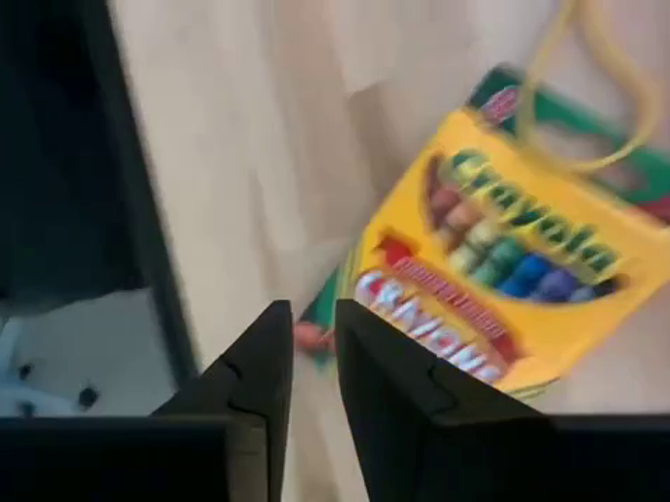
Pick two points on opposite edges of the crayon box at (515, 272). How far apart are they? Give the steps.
Real size ≈ 8.4 cm
Edge pixels: (397, 184), (604, 338)
Apparent size = √((604 − 397)² + (338 − 184)²) = 258 px
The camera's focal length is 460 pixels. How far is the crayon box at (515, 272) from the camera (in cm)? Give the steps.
Depth = focal length × real size / apparent size = 460 × 8.4 / 258 = 15.0 cm
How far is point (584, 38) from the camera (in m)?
0.142
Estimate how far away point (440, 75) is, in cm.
16.5
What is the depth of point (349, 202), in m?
0.189
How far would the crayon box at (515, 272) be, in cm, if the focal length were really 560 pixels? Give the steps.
Depth = focal length × real size / apparent size = 560 × 8.4 / 258 = 18.2 cm
